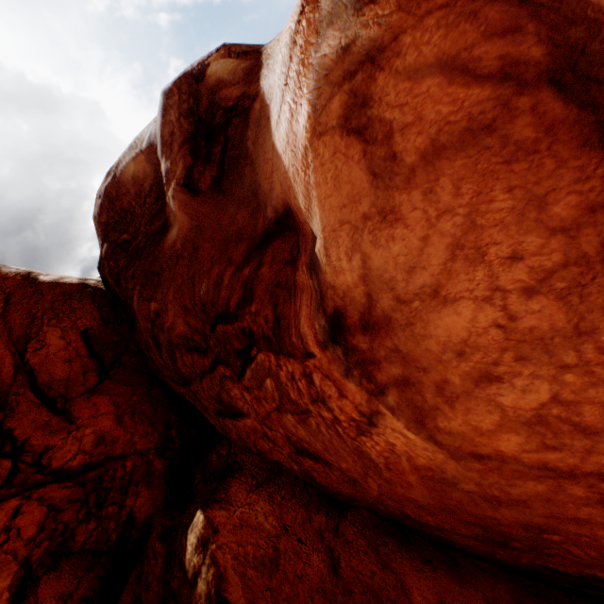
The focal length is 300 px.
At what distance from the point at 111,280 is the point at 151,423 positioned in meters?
5.37

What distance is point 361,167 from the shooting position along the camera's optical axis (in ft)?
11.2

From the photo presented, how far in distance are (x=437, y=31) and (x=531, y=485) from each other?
16.8ft

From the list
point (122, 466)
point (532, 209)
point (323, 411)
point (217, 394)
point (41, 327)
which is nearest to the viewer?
point (532, 209)

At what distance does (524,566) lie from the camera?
5.83 metres

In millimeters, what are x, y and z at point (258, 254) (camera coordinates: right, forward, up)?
(-872, 6004, 947)

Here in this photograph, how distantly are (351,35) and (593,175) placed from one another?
283cm

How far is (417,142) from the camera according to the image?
3012 mm

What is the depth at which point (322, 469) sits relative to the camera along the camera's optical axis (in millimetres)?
6691

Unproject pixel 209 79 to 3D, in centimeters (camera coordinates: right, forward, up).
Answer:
(-208, 675, 497)

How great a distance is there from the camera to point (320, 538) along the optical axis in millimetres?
6883

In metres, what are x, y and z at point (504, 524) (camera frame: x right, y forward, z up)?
(3.12, 4.66, -3.43)

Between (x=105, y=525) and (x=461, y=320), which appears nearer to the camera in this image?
(x=461, y=320)

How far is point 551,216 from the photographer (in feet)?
8.38

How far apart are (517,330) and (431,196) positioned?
156 cm

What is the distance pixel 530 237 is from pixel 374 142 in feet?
5.91

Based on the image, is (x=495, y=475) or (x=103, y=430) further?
(x=103, y=430)

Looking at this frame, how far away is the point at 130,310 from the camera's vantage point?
11.3m

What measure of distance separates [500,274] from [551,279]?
38cm

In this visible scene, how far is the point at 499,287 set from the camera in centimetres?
290

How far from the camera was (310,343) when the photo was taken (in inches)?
189

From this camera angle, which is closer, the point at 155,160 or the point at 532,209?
the point at 532,209

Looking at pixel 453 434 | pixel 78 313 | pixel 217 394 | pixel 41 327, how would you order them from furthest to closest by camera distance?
pixel 78 313
pixel 41 327
pixel 217 394
pixel 453 434
